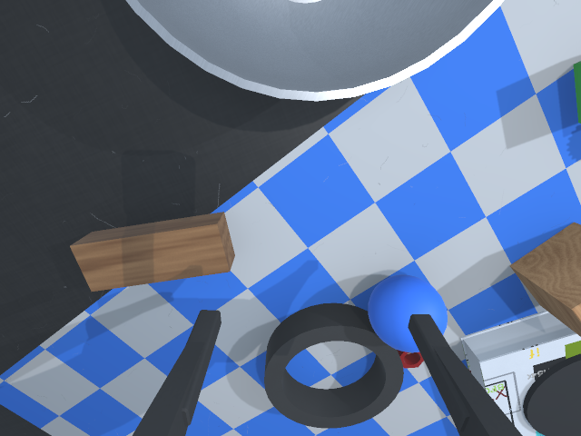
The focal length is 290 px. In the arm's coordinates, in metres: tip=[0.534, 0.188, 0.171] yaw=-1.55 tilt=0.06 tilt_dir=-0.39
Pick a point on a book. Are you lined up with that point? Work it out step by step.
Book: at (517, 360)
Where the gripper would land: (301, 224)
Offset right in the picture ≈ 0.155 m
Offset up in the picture ≈ -0.091 m
Picture right, in the arm's axes = (cos(yaw), sin(yaw)) = (cos(-1.55), sin(-1.55)) = (0.021, -1.000)
Picture up, in the arm's axes = (-sin(yaw), cos(yaw)) = (1.000, 0.021)
Move = offset right * picture right + offset up * picture up = 0.155 * (0.021, -1.000) + (-0.091) * (1.000, 0.021) = (-0.088, -0.157) m
New position = tip + move = (0.534, 0.188) + (-0.088, -0.157) = (0.446, 0.031) m
Distance to move = sqrt((-0.088)^2 + (-0.157)^2) = 0.180 m
Lined up (within 0.02 m)? 0.180 >= 0.02, so no
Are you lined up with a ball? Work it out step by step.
Ball: at (398, 308)
Where the gripper would land: (301, 224)
Offset right in the picture ≈ 0.056 m
Offset up in the picture ≈ -0.036 m
Picture right, in the arm's axes = (cos(yaw), sin(yaw)) = (cos(-1.55), sin(-1.55)) = (0.021, -1.000)
Picture up, in the arm's axes = (-sin(yaw), cos(yaw)) = (1.000, 0.021)
Move = offset right * picture right + offset up * picture up = 0.056 * (0.021, -1.000) + (-0.036) * (1.000, 0.021) = (-0.035, -0.057) m
New position = tip + move = (0.534, 0.188) + (-0.035, -0.057) = (0.499, 0.131) m
Distance to move = sqrt((-0.035)^2 + (-0.057)^2) = 0.067 m
Lined up (within 0.02 m)? 0.067 >= 0.02, so no
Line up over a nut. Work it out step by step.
Nut: at (410, 359)
Where the gripper would land: (301, 224)
Offset right in the picture ≈ 0.090 m
Offset up in the picture ≈ -0.112 m
Picture right, in the arm's axes = (cos(yaw), sin(yaw)) = (cos(-1.55), sin(-1.55)) = (0.021, -1.000)
Picture up, in the arm's axes = (-sin(yaw), cos(yaw)) = (1.000, 0.021)
Move = offset right * picture right + offset up * picture up = 0.090 * (0.021, -1.000) + (-0.112) * (1.000, 0.021) = (-0.110, -0.092) m
New position = tip + move = (0.534, 0.188) + (-0.110, -0.092) = (0.424, 0.096) m
Distance to move = sqrt((-0.110)^2 + (-0.092)^2) = 0.143 m
Lined up before moving (within 0.02 m)? 0.143 >= 0.02, so no
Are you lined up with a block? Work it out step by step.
Block: at (155, 252)
Where the gripper would land: (301, 224)
Offset right in the picture ≈ -0.089 m
Offset up in the picture ≈ -0.010 m
Picture right, in the arm's axes = (cos(yaw), sin(yaw)) = (cos(-1.55), sin(-1.55)) = (0.021, -1.000)
Picture up, in the arm's axes = (-sin(yaw), cos(yaw)) = (1.000, 0.021)
Move = offset right * picture right + offset up * picture up = -0.089 * (0.021, -1.000) + (-0.010) * (1.000, 0.021) = (-0.012, 0.089) m
New position = tip + move = (0.534, 0.188) + (-0.012, 0.089) = (0.522, 0.277) m
Distance to move = sqrt((-0.012)^2 + 0.089^2) = 0.090 m
Lined up (within 0.02 m)? 0.090 >= 0.02, so no
